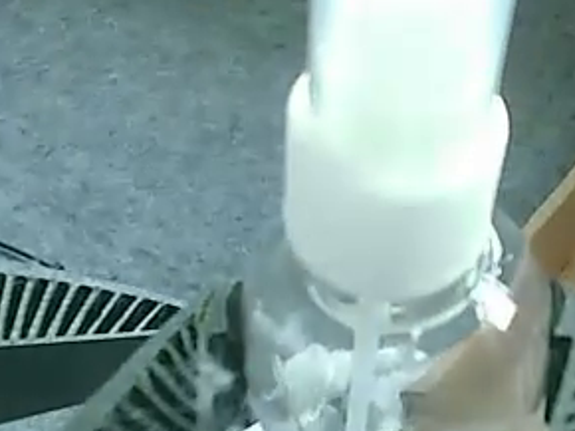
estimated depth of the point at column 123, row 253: 39 cm
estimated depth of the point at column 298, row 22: 47 cm
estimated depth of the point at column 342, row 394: 11 cm
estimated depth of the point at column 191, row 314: 12 cm
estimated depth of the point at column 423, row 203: 10 cm
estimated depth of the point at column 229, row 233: 38 cm
